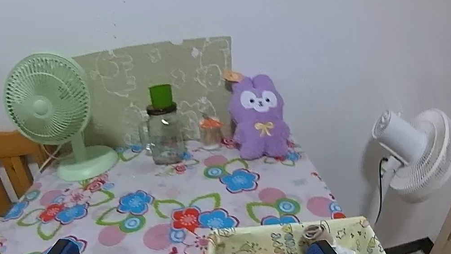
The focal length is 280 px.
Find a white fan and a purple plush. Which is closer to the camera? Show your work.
White fan: at (423, 146), depth: about 56.7 cm
Purple plush: at (257, 103), depth: about 64.7 cm
Comparison: 56.7 < 64.7
Closer to the camera: white fan
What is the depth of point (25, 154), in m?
0.792
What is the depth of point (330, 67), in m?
0.687
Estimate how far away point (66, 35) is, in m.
0.659
